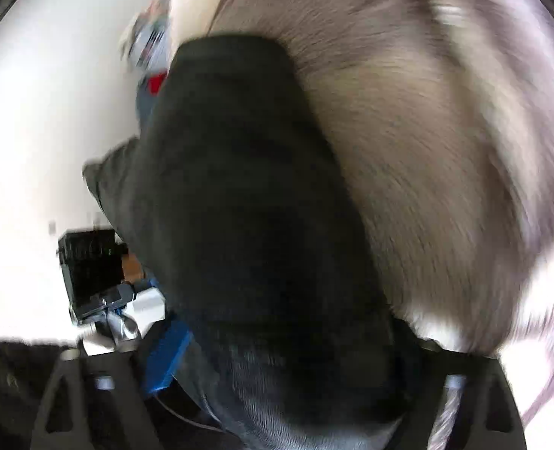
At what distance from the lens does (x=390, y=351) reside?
0.070 m

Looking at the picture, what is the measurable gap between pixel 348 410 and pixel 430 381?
3.0cm

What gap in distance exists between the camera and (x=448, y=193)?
87 mm

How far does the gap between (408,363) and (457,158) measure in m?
0.090

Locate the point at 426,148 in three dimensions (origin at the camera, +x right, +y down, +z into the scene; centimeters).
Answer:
(7.1, -3.7, 9.0)

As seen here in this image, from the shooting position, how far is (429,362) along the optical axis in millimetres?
59

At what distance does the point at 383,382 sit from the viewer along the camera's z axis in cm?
6.2

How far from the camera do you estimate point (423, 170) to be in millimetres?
94

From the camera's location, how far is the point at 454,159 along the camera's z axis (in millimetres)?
82

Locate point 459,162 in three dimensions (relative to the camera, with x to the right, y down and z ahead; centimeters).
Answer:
(8.4, -3.0, 8.1)

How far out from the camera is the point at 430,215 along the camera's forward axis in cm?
9.5

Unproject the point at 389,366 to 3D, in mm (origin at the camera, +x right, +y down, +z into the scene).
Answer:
(41, 51, 66)

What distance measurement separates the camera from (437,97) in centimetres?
7.9

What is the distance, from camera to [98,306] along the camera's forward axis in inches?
7.94
